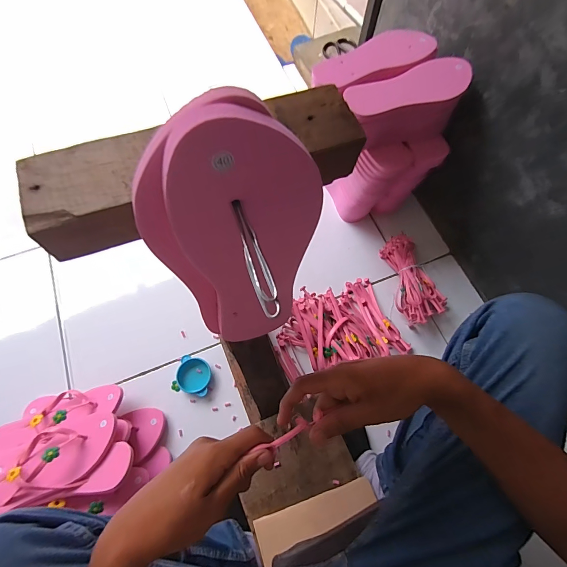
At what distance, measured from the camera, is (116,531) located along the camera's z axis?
0.25 meters

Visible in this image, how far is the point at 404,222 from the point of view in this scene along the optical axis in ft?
2.76

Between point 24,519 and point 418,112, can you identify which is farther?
point 418,112

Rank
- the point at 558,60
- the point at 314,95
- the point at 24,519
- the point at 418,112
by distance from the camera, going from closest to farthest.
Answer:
the point at 314,95, the point at 24,519, the point at 558,60, the point at 418,112

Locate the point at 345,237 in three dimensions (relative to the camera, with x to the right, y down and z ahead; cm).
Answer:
(15.5, -11.6, 82.6)

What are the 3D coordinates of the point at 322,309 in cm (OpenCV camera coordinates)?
(8.3, 5.5, 69.7)

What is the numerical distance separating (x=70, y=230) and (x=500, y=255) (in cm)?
76.2

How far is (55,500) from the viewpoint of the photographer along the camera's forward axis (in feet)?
1.67

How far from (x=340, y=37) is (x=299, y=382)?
3.631 ft

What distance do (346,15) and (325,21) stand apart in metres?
0.09

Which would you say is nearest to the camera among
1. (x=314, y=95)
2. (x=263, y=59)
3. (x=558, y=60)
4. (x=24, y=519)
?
(x=314, y=95)

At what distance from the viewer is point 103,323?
763 mm

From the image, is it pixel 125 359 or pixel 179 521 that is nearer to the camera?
pixel 179 521

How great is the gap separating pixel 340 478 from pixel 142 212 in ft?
1.80

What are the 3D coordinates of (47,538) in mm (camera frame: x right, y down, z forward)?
(-215, 232, 301)

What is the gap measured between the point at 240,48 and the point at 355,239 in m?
0.85

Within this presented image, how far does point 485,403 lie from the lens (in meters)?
0.31

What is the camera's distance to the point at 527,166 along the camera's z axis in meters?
0.58

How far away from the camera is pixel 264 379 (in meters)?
0.53

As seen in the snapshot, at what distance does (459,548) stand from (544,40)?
0.71 metres

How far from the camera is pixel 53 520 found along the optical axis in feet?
1.07

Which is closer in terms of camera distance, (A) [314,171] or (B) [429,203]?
(A) [314,171]

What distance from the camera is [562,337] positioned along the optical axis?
14.40 inches
